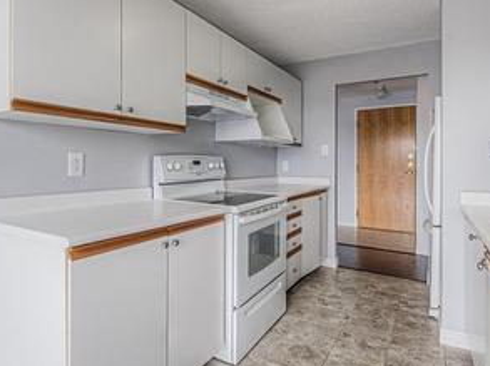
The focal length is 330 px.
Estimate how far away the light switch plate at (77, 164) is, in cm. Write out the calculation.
Edges: (76, 151), (76, 177)
True size ≈ 13.6 cm
Size in the image = 177 - 151 = 26 px
Distance = focal length * true size / size in the image = 330 * 13.6 / 26 = 172.6 cm
